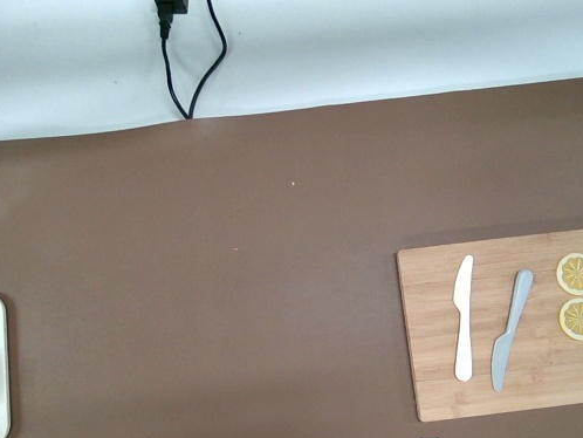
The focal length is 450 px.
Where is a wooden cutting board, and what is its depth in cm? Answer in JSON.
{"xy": [555, 369], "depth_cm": 61.6}
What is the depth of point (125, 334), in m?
0.642
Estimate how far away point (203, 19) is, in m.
0.705
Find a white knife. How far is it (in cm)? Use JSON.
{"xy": [461, 289], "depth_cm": 62.7}
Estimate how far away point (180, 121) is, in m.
0.679
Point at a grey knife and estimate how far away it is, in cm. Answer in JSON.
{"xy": [525, 278], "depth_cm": 62.5}
